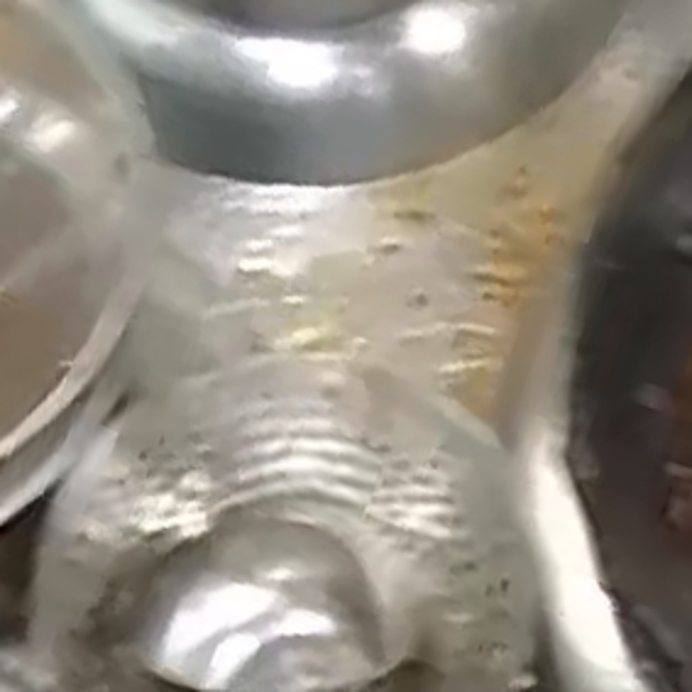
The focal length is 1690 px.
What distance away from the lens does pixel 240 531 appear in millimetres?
817

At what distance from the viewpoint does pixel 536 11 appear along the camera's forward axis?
3.306 ft

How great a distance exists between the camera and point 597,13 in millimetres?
1024

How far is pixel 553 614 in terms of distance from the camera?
78.8 cm

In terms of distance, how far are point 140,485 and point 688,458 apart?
0.925 feet

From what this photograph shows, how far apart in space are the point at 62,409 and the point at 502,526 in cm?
22.2

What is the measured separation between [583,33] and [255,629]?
43.6 centimetres

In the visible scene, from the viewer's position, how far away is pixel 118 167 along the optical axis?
792mm

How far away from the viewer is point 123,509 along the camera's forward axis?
2.793 feet

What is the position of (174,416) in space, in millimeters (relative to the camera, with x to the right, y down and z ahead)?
(-83, 34, 822)

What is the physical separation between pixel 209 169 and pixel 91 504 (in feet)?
0.775

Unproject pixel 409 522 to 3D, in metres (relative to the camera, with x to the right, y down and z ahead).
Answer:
(0.033, 0.091, 0.871)

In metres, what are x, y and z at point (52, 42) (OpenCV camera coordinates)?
(-0.139, -0.144, 0.799)

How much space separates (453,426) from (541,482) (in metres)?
0.053

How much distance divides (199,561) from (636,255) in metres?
0.262

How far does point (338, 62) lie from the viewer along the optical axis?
1.092m

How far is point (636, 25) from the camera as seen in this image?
40.17 inches

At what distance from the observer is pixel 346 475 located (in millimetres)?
871
